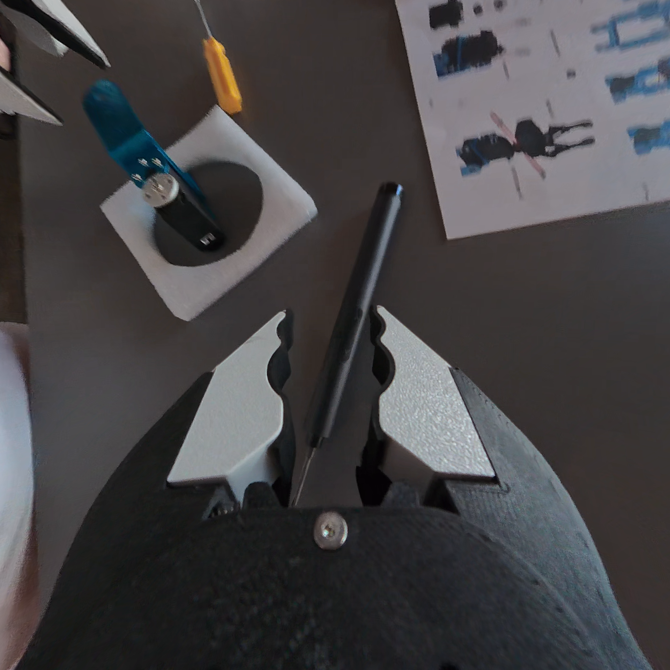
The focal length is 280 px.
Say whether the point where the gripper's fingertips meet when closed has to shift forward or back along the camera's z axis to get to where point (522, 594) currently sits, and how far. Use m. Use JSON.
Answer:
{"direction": "back", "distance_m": 0.110}

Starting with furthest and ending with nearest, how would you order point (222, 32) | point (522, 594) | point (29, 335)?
point (222, 32), point (29, 335), point (522, 594)

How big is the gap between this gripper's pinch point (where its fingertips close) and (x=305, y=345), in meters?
0.03

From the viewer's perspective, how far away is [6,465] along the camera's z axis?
17.6cm

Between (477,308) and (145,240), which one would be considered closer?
(477,308)

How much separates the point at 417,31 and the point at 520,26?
0.07m

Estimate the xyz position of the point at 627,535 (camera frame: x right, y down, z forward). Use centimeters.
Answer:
(13.2, 9.1, 12.7)

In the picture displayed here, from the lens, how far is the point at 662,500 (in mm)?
127

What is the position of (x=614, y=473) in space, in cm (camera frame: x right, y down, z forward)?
(13.2, 6.6, 13.3)

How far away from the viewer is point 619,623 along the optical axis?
4.3 cm

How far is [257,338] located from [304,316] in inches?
2.80

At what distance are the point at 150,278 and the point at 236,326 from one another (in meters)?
0.07

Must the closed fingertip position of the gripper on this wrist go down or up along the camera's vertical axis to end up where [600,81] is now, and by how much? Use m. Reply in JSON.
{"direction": "up", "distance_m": 0.146}

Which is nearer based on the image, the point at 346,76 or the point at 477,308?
the point at 477,308

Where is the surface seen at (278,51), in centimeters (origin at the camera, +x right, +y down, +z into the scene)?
(-4.7, -23.4, 23.2)

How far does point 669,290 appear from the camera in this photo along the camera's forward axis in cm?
14.5

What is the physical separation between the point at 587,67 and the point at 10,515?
45.4cm

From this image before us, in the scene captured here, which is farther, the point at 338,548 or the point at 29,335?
the point at 29,335

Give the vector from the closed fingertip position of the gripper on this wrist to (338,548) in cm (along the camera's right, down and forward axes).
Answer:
(0.2, 5.0, -10.5)

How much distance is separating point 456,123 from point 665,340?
0.569ft

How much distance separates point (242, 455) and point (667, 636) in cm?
19.5

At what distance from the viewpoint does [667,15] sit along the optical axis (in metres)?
0.18

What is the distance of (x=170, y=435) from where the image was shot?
0.07 metres

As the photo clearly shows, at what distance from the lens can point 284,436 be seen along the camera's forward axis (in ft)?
0.25

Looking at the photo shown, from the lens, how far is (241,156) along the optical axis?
21.1cm

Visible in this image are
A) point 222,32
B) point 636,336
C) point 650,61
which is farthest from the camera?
point 222,32

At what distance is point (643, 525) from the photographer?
0.13m
